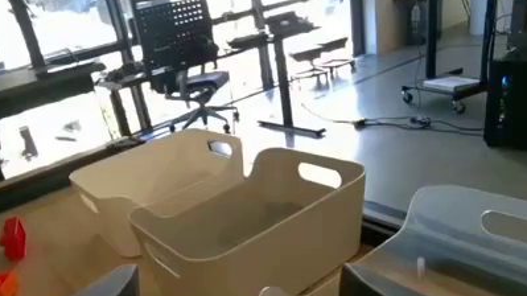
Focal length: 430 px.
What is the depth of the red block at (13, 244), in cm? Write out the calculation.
Physical span ≈ 5.6 cm
Edges: (13, 217), (13, 260)
Span in pixels = 260 − 217 = 43 px
Distance from the camera = focal length × physical span / span in pixels = 430 × 5.6 / 43 = 56.0 cm
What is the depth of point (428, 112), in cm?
313.4
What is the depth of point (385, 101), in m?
3.455
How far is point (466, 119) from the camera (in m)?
2.892
